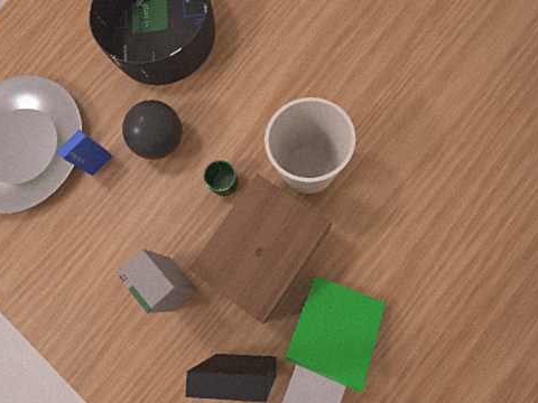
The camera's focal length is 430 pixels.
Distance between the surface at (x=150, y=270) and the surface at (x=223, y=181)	5 in
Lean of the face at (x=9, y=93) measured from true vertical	76 degrees
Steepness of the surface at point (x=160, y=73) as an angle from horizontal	87 degrees
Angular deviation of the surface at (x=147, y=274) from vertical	90 degrees
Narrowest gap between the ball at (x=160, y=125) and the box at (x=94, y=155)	1 in
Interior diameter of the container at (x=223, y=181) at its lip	1 in
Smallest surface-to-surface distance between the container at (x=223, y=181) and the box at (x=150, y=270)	3 in
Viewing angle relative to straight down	14 degrees
